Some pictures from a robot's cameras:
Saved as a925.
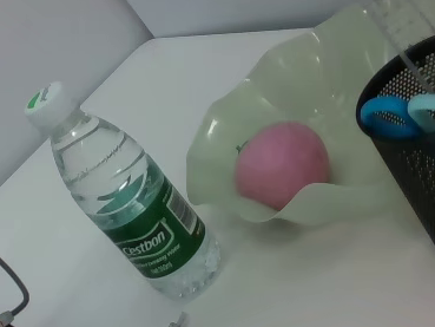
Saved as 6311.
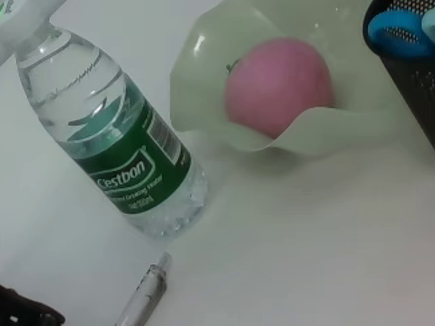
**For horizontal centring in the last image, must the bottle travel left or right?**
Right

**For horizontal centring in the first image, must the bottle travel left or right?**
Right

